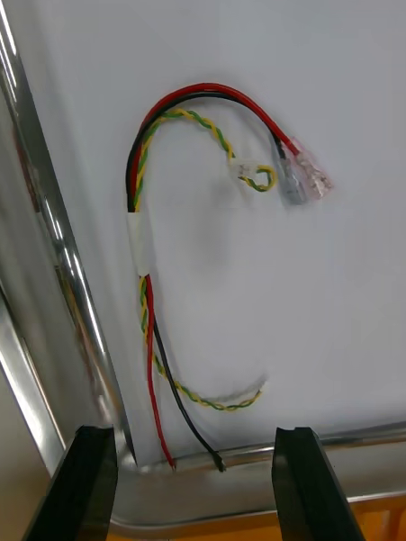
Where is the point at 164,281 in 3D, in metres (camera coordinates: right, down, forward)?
(-0.015, 0.004, 0.139)

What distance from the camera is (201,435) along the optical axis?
0.563 ft

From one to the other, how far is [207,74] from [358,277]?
0.094 m

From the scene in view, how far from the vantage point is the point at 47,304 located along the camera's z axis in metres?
0.125

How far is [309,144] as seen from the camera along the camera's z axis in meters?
0.121

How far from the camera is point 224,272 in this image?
13.8 centimetres

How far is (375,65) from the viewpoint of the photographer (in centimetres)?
11.2

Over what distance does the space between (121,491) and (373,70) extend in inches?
7.66

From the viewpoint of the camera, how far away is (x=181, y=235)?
0.132m

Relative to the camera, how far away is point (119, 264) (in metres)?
0.135

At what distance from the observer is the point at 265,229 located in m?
0.132

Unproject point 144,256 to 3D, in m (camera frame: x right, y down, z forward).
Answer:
(-0.022, -0.005, 0.134)

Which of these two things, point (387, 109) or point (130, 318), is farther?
point (130, 318)

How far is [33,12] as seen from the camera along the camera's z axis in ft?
0.335

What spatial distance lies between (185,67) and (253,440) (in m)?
0.163

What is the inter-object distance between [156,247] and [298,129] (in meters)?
0.065

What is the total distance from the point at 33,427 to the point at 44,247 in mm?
64

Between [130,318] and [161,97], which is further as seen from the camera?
[130,318]

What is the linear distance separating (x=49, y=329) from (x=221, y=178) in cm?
8.1

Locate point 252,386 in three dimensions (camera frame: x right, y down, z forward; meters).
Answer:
(0.022, 0.052, 0.161)

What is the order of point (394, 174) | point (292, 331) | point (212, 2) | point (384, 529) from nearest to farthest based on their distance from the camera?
point (212, 2) < point (394, 174) < point (292, 331) < point (384, 529)

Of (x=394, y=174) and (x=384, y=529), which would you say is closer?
(x=394, y=174)

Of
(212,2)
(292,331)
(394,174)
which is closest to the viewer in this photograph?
(212,2)
